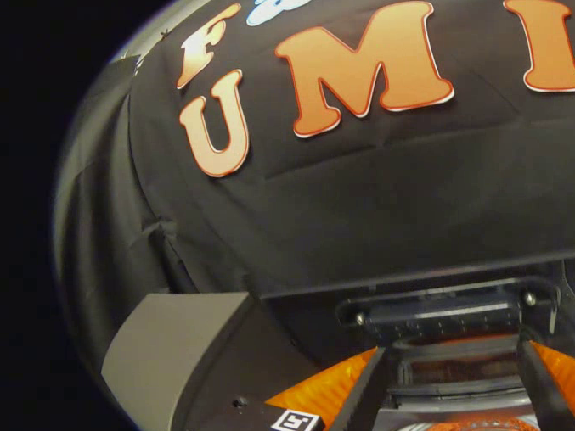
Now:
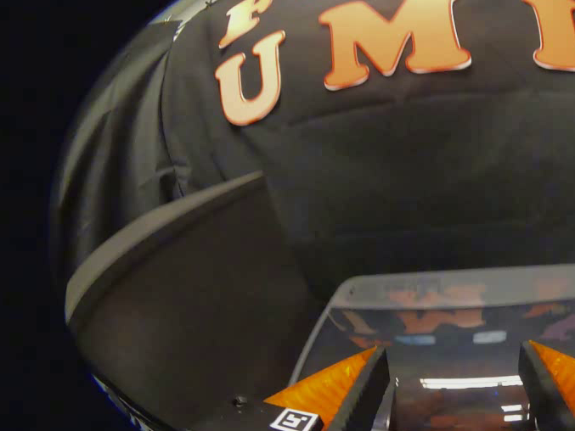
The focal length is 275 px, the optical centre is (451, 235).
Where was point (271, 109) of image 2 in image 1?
[243, 160]
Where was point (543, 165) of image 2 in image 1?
[540, 201]
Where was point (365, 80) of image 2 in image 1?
[338, 124]
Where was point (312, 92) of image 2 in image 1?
[283, 140]
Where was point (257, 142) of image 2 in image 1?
[238, 196]
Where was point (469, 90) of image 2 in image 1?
[455, 126]
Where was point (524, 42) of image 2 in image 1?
[512, 62]
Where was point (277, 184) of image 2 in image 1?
[266, 238]
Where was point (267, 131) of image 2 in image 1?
[244, 185]
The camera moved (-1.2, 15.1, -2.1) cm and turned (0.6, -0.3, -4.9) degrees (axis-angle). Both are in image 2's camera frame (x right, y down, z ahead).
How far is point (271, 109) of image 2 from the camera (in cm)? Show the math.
Same point in image 1: (243, 160)
Lens distortion: too large to triangulate
Estimated depth ≈ 59.4 cm
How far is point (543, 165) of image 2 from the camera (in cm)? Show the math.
Same point in image 1: (540, 201)
Lens distortion: too large to triangulate
Estimated depth ≈ 72.6 cm
